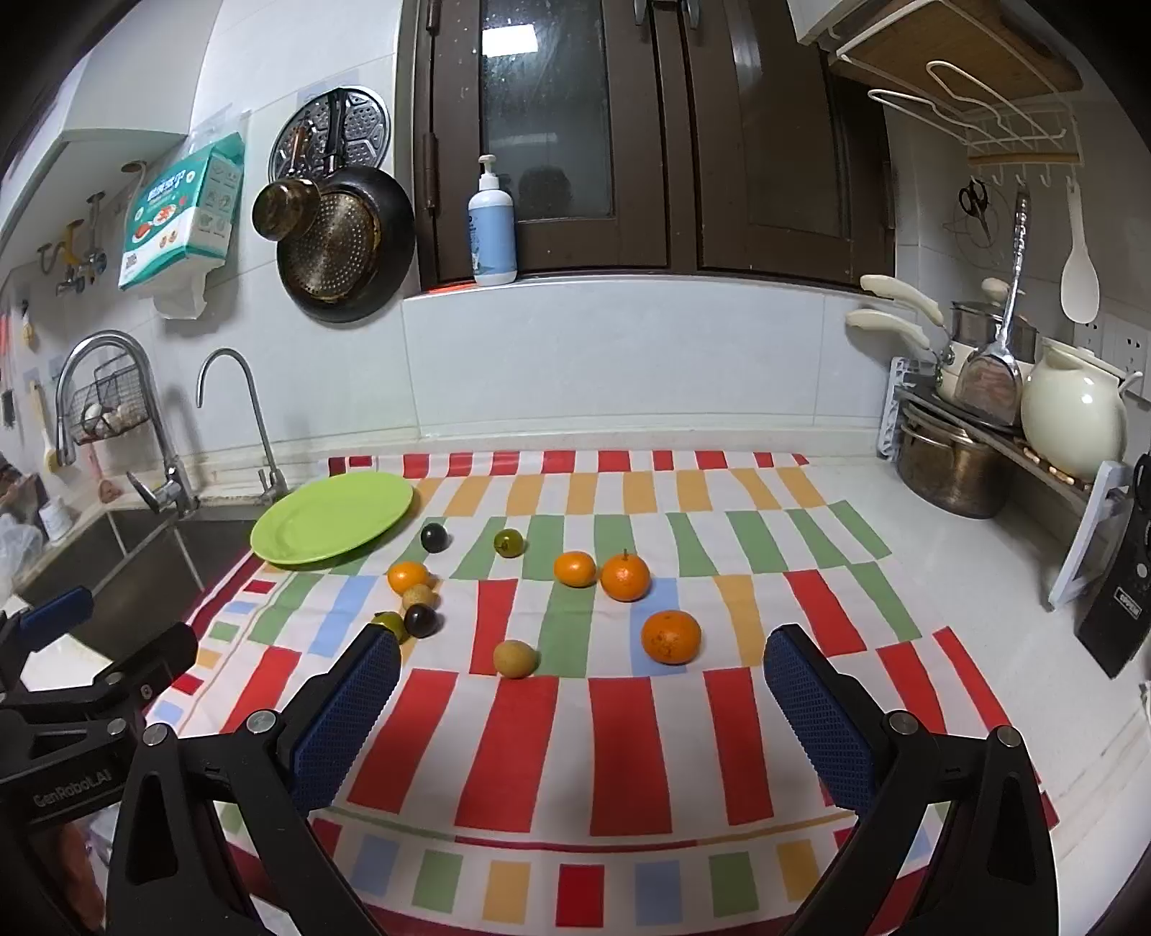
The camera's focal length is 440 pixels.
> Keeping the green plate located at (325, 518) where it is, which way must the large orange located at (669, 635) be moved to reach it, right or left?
Left
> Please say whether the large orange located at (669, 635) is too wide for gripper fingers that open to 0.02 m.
Yes
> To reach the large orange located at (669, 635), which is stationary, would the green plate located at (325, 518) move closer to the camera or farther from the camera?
Closer
